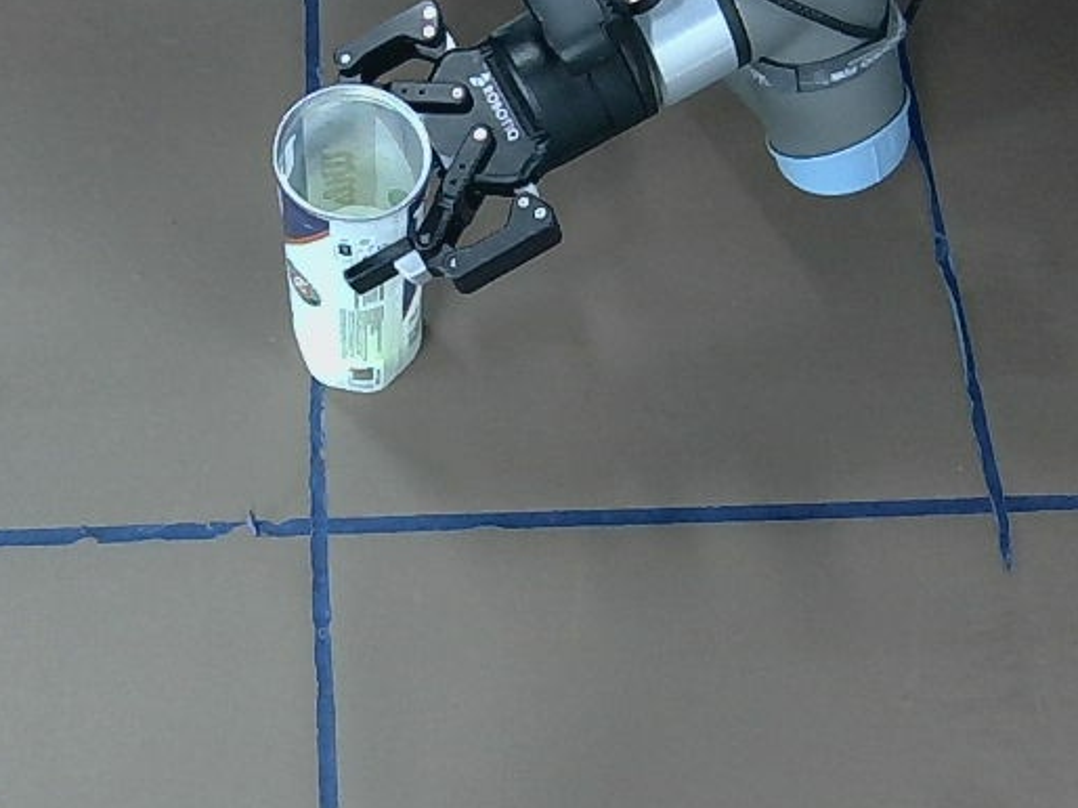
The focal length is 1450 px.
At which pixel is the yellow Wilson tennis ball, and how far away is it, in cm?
(342, 173), 76.5 cm
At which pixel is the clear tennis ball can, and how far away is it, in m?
(353, 162), 0.762 m
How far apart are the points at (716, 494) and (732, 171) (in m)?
0.223
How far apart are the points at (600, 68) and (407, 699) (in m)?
0.358
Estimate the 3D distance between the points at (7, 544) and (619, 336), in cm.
38.2
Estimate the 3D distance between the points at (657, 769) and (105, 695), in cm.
30.3
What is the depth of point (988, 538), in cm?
84.9
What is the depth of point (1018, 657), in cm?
81.8
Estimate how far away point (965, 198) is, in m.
0.945
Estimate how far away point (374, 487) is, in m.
0.844
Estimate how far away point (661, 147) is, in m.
0.955
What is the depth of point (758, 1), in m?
0.678
